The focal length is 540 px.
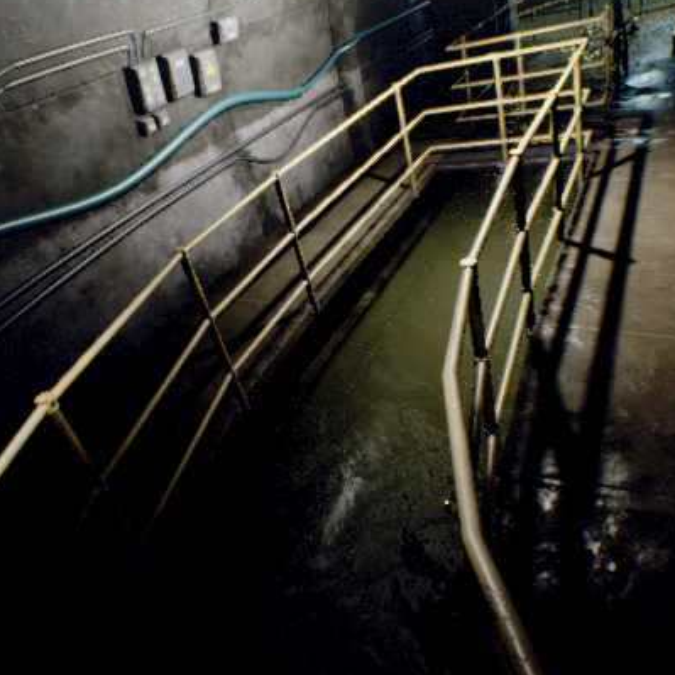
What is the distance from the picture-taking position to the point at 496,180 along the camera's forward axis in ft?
28.3

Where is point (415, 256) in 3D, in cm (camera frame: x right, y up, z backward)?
(96, 107, -693)

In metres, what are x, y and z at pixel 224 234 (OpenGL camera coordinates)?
(-1.24, 1.13, -5.67)

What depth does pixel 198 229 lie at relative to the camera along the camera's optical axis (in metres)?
5.33

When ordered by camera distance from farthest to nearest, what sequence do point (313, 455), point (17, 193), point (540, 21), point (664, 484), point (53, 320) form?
1. point (540, 21)
2. point (313, 455)
3. point (53, 320)
4. point (17, 193)
5. point (664, 484)

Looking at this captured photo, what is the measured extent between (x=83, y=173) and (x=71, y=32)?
103 centimetres

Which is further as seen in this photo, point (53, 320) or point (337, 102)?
point (337, 102)

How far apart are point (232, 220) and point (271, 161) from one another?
91cm

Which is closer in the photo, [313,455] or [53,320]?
[53,320]

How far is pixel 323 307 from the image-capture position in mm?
4961

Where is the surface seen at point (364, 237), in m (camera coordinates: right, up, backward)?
(0.27, 1.08, -5.69)

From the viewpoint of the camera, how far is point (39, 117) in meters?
3.60

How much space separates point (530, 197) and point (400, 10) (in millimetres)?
3947

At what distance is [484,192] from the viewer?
836 centimetres

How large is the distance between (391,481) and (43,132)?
3.70m

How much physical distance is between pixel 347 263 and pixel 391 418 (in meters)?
1.53

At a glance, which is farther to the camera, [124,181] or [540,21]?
[540,21]

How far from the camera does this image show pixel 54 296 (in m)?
3.94

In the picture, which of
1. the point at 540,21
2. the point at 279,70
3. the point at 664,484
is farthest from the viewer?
the point at 540,21

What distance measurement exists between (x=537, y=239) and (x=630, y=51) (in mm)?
9713

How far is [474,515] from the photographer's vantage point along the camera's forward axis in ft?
4.54

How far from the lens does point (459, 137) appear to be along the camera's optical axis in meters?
7.71

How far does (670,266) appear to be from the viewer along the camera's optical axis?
4.11 metres
